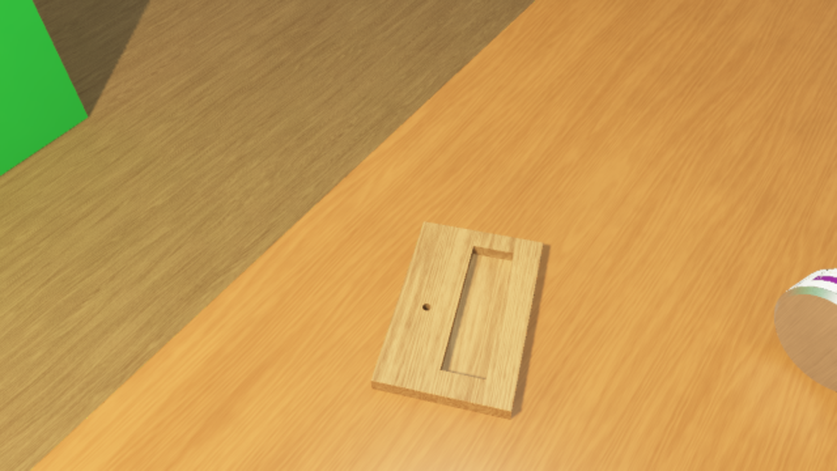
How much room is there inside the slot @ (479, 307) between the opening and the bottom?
Around 1.1 centimetres

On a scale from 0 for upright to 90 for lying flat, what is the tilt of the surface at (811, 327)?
Around 0°

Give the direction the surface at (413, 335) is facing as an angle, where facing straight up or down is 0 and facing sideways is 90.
Around 0°

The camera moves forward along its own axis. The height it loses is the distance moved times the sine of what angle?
Around 50°

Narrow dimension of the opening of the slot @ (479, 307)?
Around 3.4 centimetres

